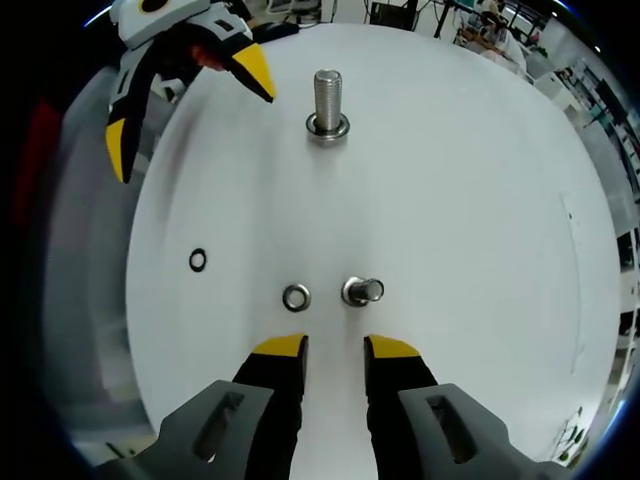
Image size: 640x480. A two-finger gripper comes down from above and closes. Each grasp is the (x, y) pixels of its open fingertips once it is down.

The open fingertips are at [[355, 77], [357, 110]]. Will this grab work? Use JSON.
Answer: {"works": false, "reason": "slips"}

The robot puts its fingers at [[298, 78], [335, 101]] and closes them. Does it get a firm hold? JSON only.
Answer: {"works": false, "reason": "finger_hits_object"}

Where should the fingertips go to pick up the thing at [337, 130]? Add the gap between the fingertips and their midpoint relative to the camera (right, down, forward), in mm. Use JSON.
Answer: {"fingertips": [[300, 107], [354, 107]], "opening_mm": 41, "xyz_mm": [0, -106, 138]}

